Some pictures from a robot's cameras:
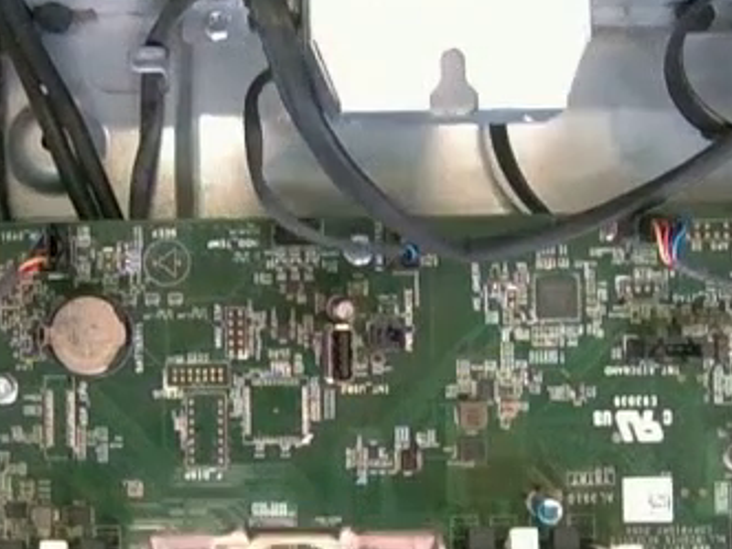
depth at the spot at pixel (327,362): 0.228 m
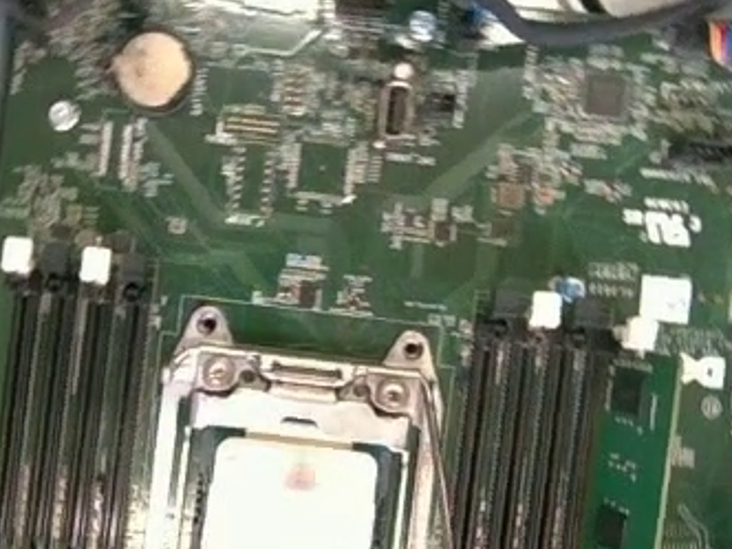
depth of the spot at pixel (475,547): 0.240 m
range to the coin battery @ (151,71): 0.228 m
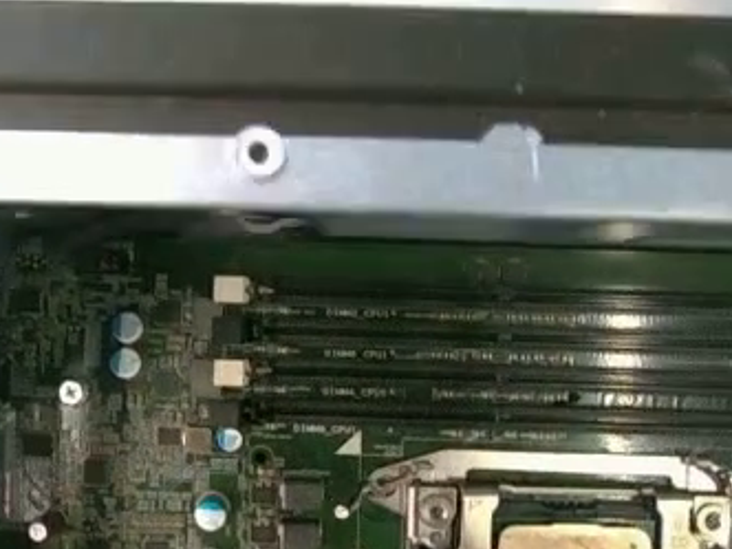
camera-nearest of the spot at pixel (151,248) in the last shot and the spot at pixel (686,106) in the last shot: The spot at pixel (686,106) in the last shot
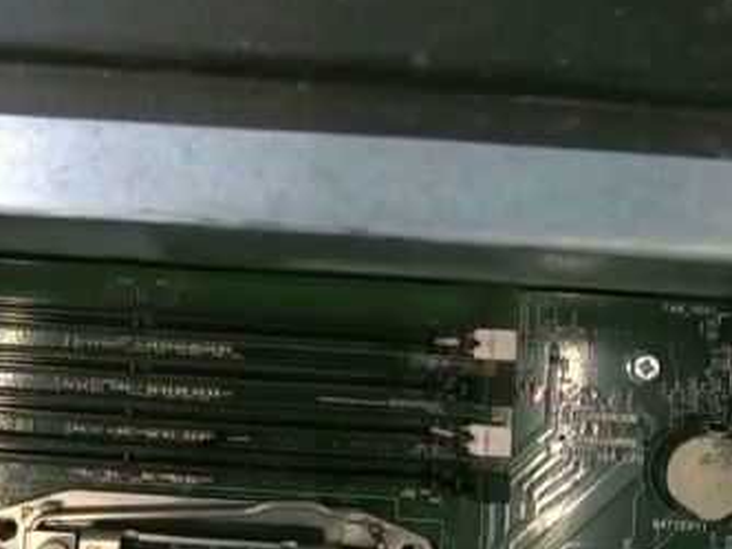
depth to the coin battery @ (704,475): 0.210 m
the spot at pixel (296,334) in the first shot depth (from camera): 0.230 m
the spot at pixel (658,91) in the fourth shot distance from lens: 0.060 m
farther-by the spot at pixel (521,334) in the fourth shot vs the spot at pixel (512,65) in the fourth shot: 0.154 m
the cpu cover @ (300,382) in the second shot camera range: 0.232 m
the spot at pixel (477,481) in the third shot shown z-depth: 0.227 m
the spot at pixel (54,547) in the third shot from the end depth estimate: 0.228 m
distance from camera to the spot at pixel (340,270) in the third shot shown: 0.228 m
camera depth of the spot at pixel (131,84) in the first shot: 0.245 m
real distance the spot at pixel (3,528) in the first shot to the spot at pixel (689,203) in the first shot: 0.203 m
